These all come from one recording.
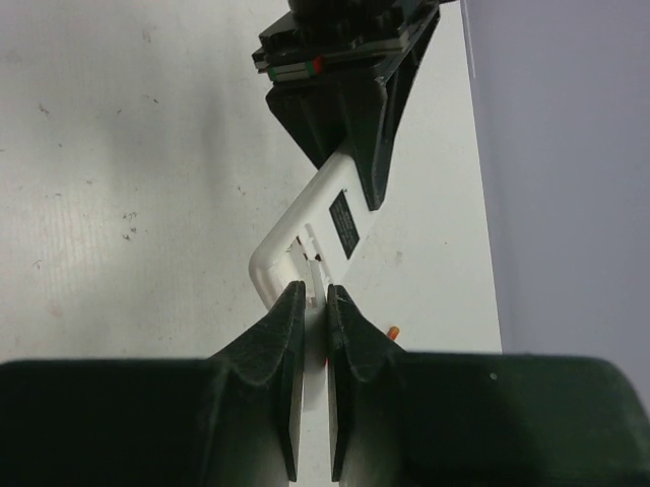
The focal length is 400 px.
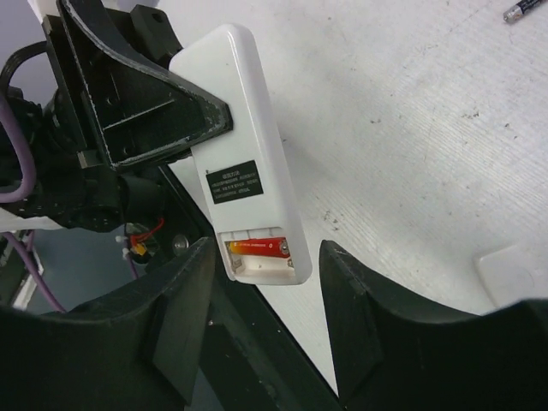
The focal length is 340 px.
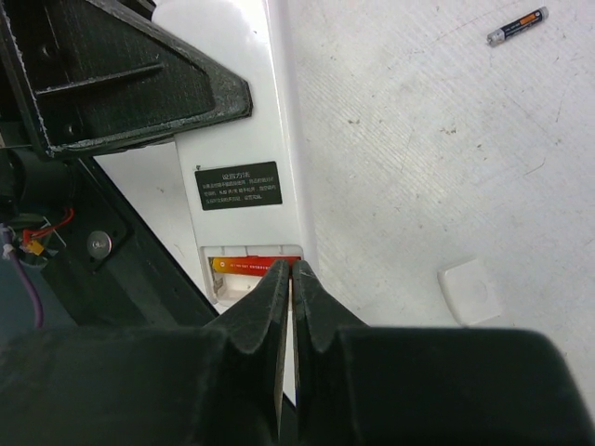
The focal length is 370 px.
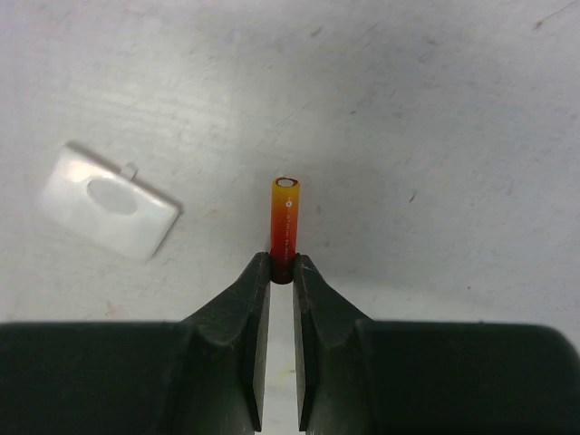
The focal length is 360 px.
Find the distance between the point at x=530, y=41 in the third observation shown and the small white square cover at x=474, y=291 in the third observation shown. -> 20.3 centimeters
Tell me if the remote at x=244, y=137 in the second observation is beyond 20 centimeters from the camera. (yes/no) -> no
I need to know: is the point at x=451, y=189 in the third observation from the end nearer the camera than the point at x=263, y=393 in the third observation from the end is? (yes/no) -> yes
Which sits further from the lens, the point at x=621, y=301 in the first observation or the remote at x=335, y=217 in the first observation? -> the point at x=621, y=301 in the first observation
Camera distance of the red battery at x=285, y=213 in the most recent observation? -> 13.1 centimeters
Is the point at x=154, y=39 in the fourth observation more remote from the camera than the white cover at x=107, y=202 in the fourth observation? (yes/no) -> no
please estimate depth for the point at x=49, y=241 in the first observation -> 26.2 centimeters
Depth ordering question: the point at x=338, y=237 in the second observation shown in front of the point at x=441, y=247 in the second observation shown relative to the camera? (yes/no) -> no
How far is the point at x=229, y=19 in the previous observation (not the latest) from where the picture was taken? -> 12.9 centimeters
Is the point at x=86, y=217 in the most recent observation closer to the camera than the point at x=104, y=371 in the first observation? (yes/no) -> no
